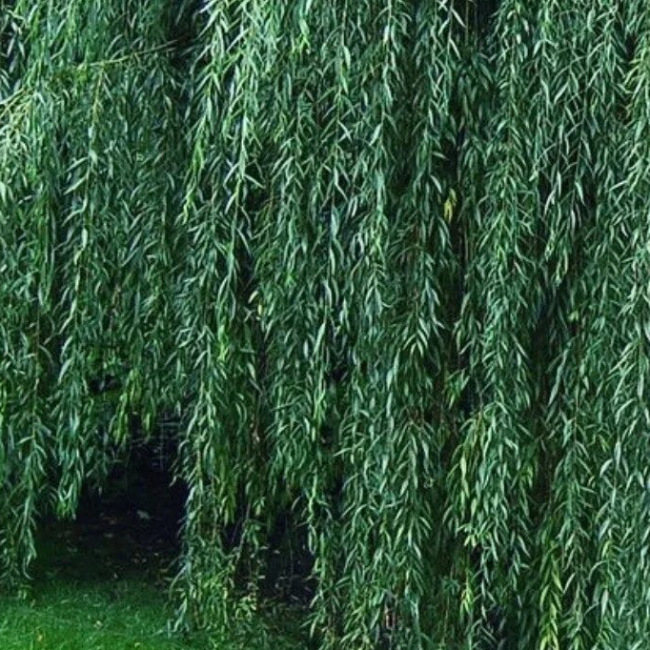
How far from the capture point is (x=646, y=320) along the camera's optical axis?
5.70 m

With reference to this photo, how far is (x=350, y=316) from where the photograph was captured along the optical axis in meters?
6.18

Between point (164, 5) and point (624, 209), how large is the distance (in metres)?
2.19

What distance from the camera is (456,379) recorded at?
6.10 meters

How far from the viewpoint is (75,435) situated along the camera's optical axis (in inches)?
266

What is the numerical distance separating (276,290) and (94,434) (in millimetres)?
1651

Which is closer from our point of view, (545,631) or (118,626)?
(545,631)

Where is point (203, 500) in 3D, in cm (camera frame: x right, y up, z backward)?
(-49, -71, -656)

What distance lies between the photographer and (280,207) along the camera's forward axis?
6066 mm

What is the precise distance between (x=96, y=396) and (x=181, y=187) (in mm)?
1230

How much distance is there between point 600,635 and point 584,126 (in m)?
1.92

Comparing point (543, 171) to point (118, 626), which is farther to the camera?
point (118, 626)

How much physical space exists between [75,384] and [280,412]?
0.97 m

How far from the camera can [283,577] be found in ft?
28.3

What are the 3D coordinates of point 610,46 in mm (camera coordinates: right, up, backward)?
(1058, 1031, -5703)

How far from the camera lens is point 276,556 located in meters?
8.86

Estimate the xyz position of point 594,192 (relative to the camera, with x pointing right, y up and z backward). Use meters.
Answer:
(1.04, 0.51, -5.99)

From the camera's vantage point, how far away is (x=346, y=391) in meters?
6.33

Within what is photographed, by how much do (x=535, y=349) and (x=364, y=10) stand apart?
58.9 inches

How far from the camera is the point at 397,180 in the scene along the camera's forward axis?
20.0ft
